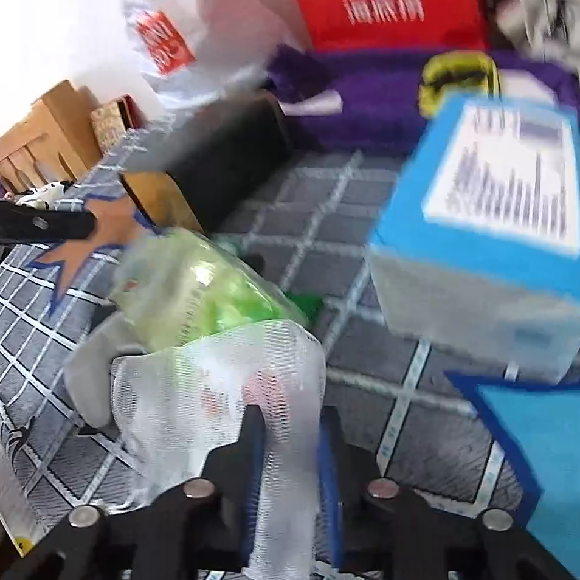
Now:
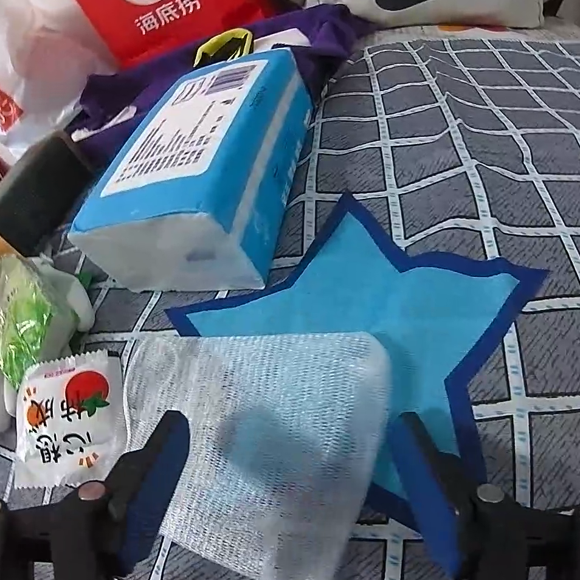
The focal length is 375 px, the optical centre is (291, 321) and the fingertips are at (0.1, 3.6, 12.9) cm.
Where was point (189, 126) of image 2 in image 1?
[526, 173]
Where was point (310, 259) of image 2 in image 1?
out of view
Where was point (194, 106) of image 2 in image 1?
[513, 148]
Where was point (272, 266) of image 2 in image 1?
[573, 362]
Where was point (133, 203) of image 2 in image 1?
[481, 250]
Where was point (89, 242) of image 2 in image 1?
[396, 271]
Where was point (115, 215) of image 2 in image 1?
[452, 255]
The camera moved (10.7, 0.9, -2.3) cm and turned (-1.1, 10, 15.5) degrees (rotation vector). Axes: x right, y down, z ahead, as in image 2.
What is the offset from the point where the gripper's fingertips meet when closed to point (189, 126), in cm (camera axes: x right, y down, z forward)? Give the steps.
Same point in image 1: (526, 173)
Lens distortion: too large to triangulate
Depth ≈ 16.4 cm
Right of the camera ≈ -5.1 cm
Down from the camera ≈ -9.7 cm
From the fingertips = (right, down, depth) - fingertips = (-5.1, -9.7, 16.4) - (0.1, 3.6, 12.9) = (-5.2, -13.3, 3.5) cm
Between the fingers? no
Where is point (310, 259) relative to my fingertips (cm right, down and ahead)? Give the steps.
Same point in image 1: out of view, so can't triangulate
Depth ≈ 17.0 cm
Right of the camera = (x - centre x) * depth / focal length = (310 - 291) * 17.0 / 375 = 0.9 cm
Down from the camera = (y - centre y) * depth / focal length = (259 - 321) * 17.0 / 375 = -2.8 cm
From the fingertips = (right, down, depth) - fingertips = (0.9, -2.8, 17.0) - (0.1, 3.6, 12.9) = (0.8, -6.4, 4.1) cm
Between the fingers? no
